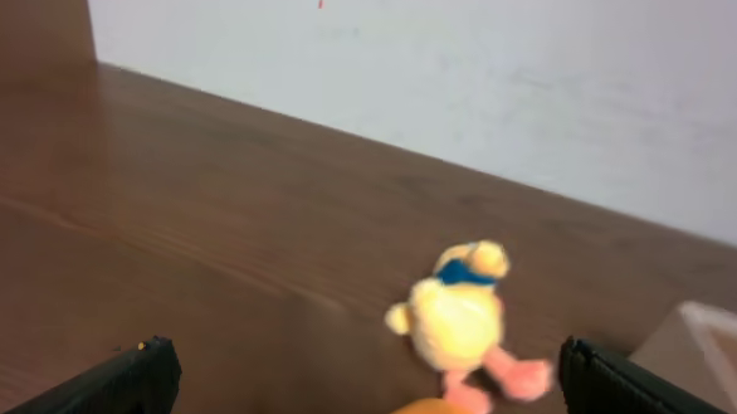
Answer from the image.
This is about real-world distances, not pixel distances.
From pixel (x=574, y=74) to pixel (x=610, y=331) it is 32 cm.
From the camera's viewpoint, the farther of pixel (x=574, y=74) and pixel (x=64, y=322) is pixel (x=574, y=74).
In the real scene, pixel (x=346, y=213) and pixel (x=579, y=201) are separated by 37 cm, point to point.
